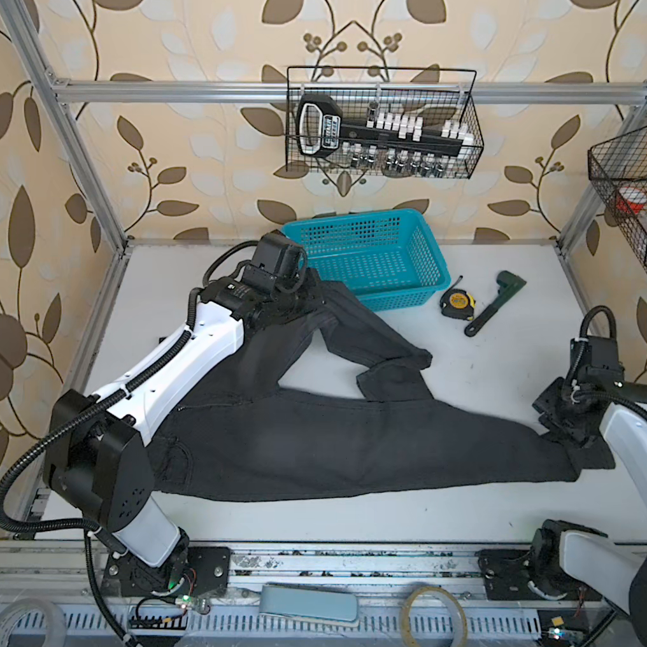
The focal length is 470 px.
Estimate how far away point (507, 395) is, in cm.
95.9
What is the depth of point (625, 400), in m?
0.556
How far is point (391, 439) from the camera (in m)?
0.888
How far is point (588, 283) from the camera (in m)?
1.199
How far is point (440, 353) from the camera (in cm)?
108.2
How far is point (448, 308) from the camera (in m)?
1.069
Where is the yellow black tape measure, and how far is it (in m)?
(457, 303), 1.072 m
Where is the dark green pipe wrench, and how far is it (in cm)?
(508, 282), 112.8 cm
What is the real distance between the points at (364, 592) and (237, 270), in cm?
55.1
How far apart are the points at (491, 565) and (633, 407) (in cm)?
38.3
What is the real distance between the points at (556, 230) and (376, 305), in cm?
58.0
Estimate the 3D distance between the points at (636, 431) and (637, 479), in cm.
5.3
